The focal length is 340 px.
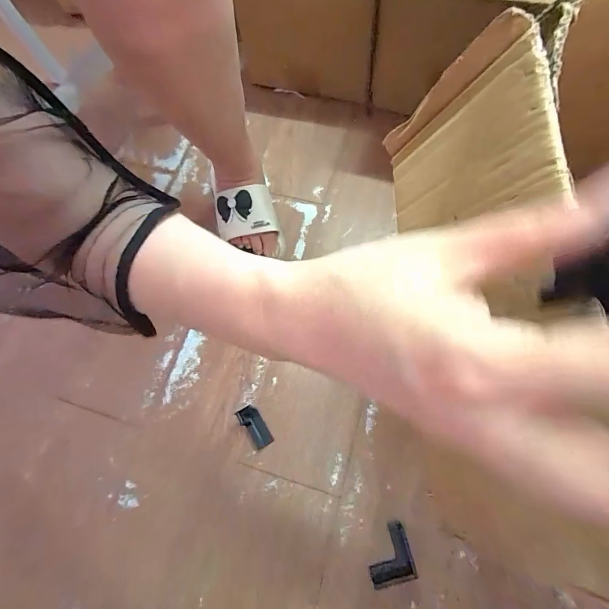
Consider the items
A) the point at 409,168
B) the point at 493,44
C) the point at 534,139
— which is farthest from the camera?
the point at 409,168

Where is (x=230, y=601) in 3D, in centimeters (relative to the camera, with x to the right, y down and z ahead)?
(-9.4, 37.6, 42.8)

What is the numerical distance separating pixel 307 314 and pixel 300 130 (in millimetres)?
664

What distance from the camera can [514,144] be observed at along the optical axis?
204 millimetres

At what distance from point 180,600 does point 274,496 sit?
164mm

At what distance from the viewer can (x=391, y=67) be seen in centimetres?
63.2

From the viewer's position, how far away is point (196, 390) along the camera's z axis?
0.53 meters

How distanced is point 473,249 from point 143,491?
541 mm

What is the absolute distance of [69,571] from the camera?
451 mm

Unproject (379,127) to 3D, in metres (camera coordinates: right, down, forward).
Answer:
(0.149, -0.351, 0.671)

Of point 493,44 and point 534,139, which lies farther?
point 493,44

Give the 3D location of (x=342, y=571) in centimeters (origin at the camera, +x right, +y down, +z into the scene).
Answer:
(4.8, 33.8, 42.7)

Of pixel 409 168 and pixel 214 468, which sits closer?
pixel 409 168

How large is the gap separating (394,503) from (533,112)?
0.45 metres

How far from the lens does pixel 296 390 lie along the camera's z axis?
519mm

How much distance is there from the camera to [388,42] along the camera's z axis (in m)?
0.61

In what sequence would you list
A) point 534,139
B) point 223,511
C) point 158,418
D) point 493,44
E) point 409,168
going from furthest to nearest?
point 158,418 → point 223,511 → point 409,168 → point 493,44 → point 534,139

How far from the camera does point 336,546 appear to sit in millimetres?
437

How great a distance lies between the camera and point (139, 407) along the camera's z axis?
0.52m

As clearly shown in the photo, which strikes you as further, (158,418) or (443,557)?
(158,418)

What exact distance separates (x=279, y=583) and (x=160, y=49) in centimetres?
58.8

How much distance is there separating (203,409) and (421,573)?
35.9 centimetres

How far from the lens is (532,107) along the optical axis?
19.7 centimetres
